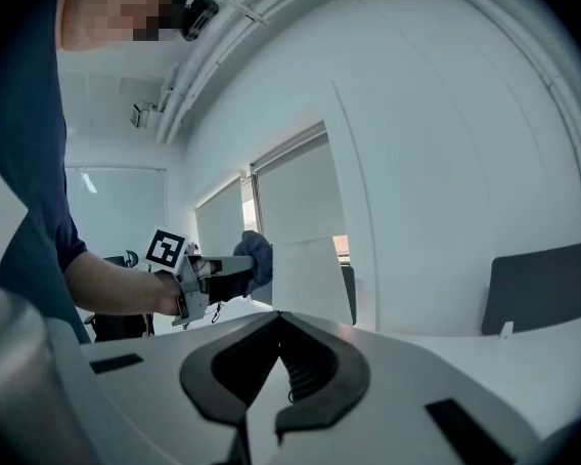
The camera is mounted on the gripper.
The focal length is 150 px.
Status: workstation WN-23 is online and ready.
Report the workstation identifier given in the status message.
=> The workstation identifier is WN-23.
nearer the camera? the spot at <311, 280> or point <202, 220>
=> For the spot at <311, 280> versus point <202, 220>, closer to the camera is the spot at <311, 280>.
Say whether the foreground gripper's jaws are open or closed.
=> Closed, with the tips together
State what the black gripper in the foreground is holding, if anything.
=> The black gripper in the foreground isn't holding anything.
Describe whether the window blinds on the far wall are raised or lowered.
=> The window blinds are mostly lowered.
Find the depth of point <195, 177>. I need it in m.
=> From the viewpoint of this photo, point <195, 177> is 1.661 metres away.
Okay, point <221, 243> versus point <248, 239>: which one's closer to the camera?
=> Measured from the camera, the closer of point <221, 243> and point <248, 239> is point <248, 239>.
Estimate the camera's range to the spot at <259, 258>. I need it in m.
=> From where the picture was taken, the spot at <259, 258> is about 0.293 metres away.
